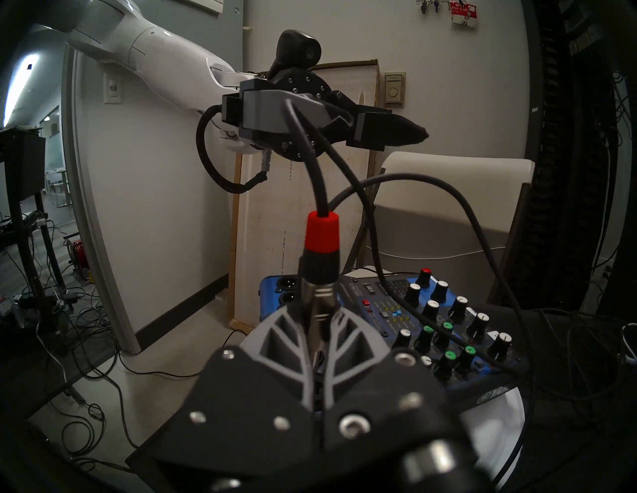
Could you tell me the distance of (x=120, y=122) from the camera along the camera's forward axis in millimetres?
791

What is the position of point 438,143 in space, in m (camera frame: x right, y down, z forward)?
(0.501, -0.392, 0.930)

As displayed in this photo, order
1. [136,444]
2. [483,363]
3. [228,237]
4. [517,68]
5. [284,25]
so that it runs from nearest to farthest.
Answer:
1. [483,363]
2. [136,444]
3. [517,68]
4. [284,25]
5. [228,237]

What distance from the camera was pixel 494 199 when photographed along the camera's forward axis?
2.002 ft

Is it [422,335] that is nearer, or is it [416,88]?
[422,335]

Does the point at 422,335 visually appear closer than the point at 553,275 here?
Yes

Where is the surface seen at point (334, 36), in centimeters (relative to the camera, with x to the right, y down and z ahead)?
(8.5, -87.9, 93.4)

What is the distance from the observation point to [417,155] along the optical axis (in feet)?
2.71

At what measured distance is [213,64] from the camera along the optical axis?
0.28 metres

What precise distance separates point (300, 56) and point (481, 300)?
4.002 ft

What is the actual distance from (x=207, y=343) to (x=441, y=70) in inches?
61.28

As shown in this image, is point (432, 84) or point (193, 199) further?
point (193, 199)

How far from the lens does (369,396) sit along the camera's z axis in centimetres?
6.0

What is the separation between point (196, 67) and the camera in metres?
0.26

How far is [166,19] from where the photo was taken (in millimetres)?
665

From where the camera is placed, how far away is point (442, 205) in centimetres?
74.4

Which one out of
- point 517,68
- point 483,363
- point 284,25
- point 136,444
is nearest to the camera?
point 483,363

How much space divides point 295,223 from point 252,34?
970mm

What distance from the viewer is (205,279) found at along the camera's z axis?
1.37 meters

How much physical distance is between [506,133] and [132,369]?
182.1cm

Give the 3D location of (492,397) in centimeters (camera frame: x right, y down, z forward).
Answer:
(12.4, 11.0, 14.1)

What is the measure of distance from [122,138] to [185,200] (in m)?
0.41

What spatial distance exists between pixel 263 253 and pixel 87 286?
4.552ft
